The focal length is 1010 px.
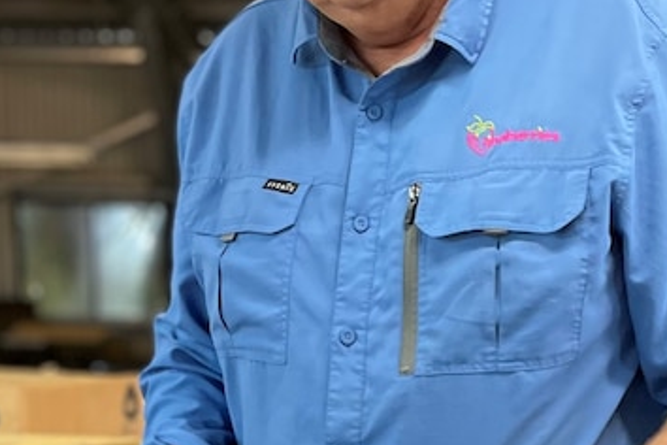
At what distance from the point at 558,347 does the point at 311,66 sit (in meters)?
0.41

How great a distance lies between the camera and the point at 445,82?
100cm

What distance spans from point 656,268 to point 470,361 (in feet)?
0.63

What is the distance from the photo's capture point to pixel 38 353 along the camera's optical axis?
6084 mm

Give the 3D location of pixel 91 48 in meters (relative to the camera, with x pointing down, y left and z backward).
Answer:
(-1.29, 1.76, -7.56)

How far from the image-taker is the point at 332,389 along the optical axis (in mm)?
985

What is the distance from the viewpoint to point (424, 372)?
95 centimetres

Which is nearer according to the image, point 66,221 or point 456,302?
point 456,302

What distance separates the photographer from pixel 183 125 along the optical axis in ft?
3.96

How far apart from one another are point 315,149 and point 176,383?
1.12 ft

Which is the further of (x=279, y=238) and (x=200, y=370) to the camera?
(x=200, y=370)

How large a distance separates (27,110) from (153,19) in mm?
1763

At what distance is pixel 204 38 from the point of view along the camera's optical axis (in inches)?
286

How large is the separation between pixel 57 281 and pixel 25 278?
0.29 m

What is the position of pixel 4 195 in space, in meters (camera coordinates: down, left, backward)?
(-0.21, 2.43, -7.77)

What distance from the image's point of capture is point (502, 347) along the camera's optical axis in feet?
3.03

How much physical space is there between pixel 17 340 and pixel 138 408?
161 inches

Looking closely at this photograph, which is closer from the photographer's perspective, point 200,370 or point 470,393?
point 470,393

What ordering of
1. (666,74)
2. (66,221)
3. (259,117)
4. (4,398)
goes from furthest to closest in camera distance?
(66,221) → (4,398) → (259,117) → (666,74)

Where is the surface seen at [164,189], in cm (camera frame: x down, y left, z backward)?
(-24, 116, -716)

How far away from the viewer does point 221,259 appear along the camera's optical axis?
42.7 inches

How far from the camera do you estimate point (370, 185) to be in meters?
1.00

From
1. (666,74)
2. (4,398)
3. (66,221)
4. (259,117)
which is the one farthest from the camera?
(66,221)
